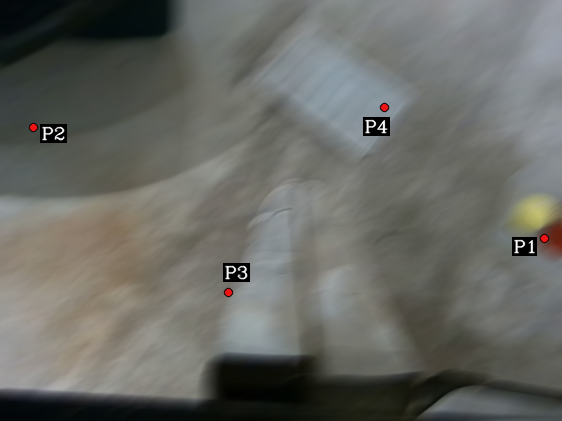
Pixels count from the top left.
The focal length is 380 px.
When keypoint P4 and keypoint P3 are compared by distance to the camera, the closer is keypoint P3.
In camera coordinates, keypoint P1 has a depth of 29 inches.
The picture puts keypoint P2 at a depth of 27 inches.
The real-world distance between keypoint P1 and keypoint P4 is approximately 15 inches.
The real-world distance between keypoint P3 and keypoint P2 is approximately 19 inches.
